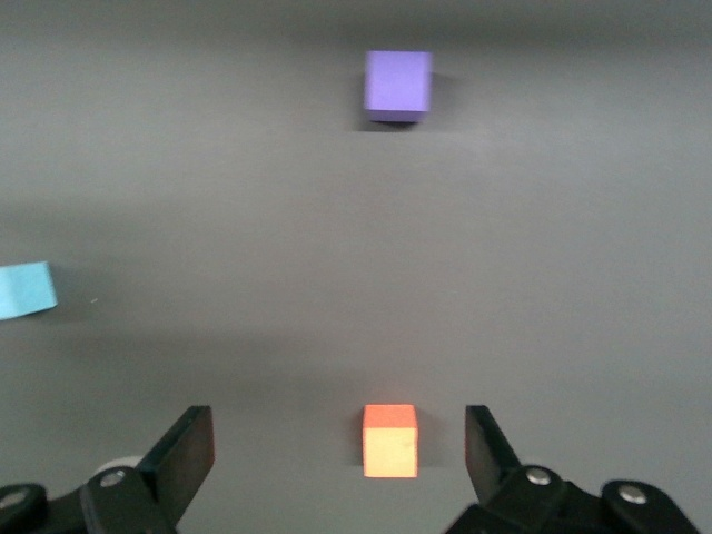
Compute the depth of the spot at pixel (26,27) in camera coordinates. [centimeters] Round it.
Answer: About 52 centimeters.
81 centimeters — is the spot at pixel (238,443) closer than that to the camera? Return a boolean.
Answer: True
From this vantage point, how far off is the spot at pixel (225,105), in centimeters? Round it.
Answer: About 52 centimeters.
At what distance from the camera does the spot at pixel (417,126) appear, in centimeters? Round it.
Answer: About 51 centimeters.
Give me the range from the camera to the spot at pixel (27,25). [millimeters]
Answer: About 518 millimeters.
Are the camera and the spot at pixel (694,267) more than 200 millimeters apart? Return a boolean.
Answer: True
